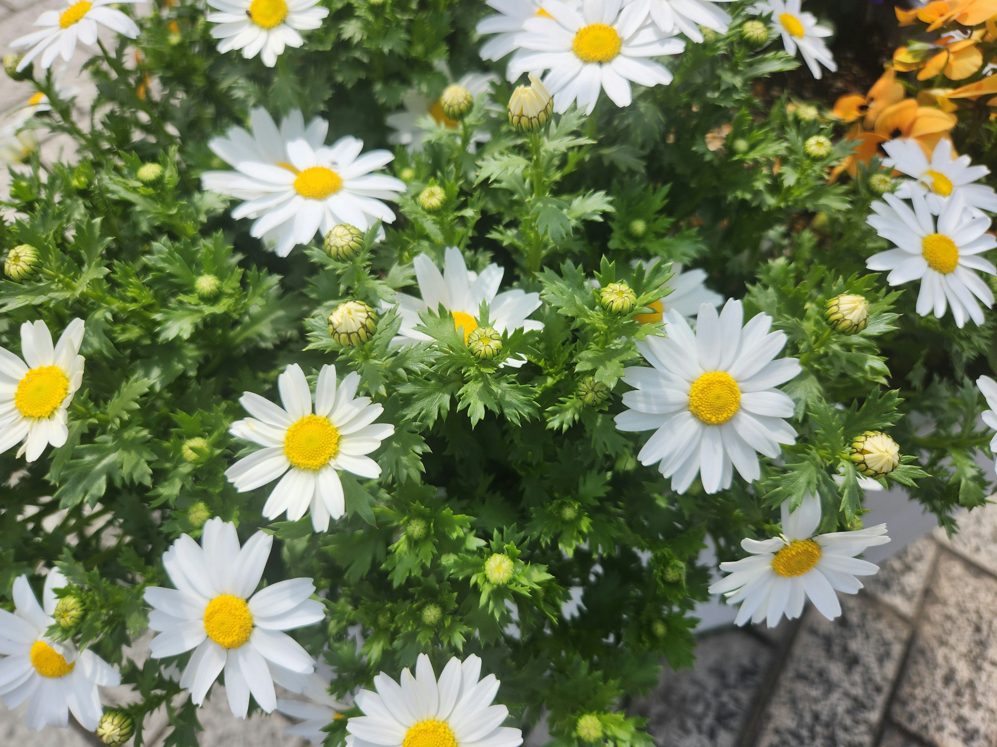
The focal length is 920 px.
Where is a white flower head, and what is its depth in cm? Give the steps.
Pixel: (229, 616)
Opposite edges: (187, 535), (275, 704)
Apparent size = sqrt((275 - 187)^2 + (704 - 535)^2) = 191 px
Actual size ≈ 4.2 cm
Depth = focal length * actual size / apparent size = 920 * 4.2 / 191 = 20.2 cm
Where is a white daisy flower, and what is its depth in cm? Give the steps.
Pixel: (710, 396)
Opposite edges: (672, 488), (740, 303)
Apparent size = sqrt((740 - 672)^2 + (488 - 303)^2) = 197 px
Actual size ≈ 4.3 cm
Depth = focal length * actual size / apparent size = 920 * 4.3 / 197 = 20.1 cm
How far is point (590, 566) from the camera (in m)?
0.251
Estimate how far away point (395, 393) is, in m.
0.206
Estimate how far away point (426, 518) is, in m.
0.216
